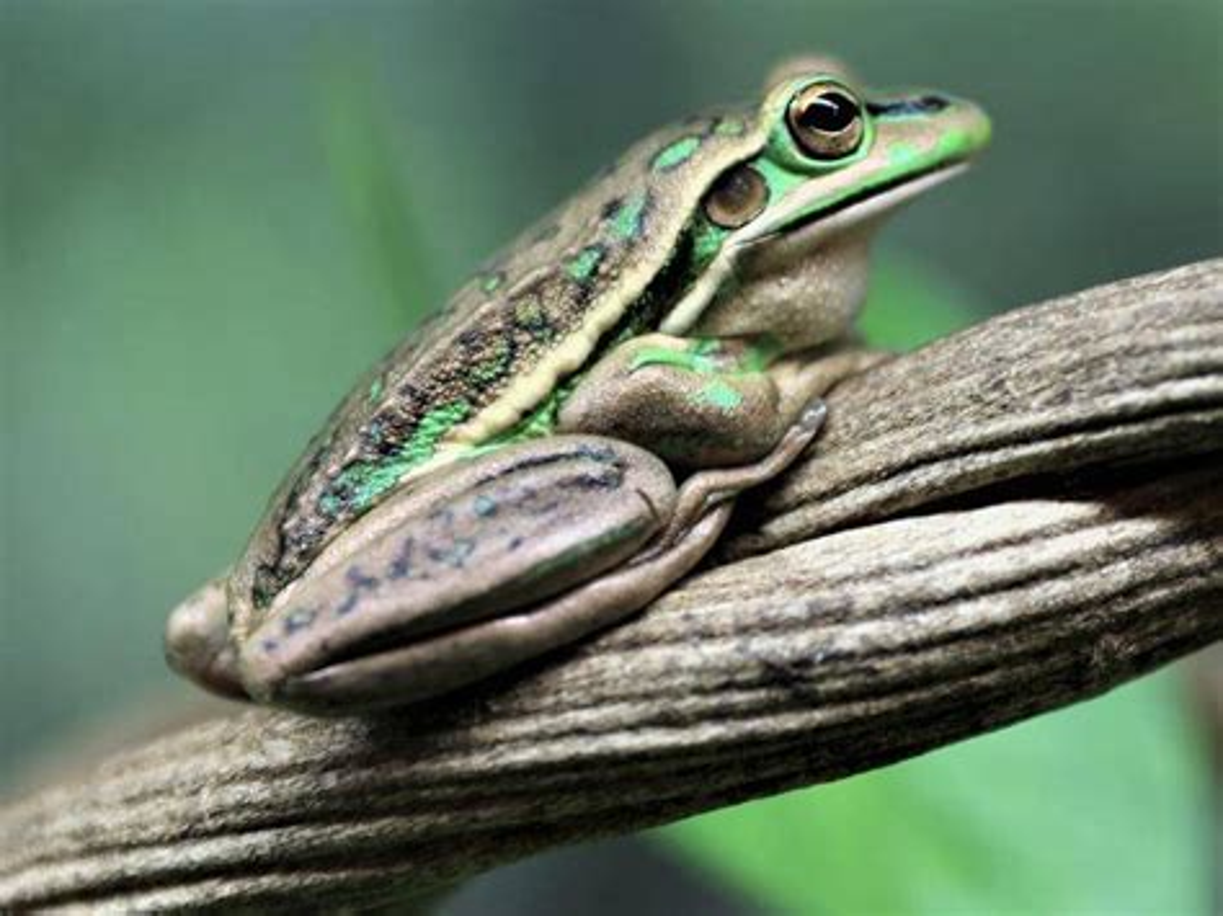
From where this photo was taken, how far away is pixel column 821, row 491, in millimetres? 155 millimetres
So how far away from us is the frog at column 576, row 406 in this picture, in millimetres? 165 millimetres
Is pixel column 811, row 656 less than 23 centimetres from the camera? Yep
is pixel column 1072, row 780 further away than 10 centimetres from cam Yep
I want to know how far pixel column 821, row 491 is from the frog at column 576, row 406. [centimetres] 2 centimetres
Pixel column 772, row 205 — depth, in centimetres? 17 centimetres
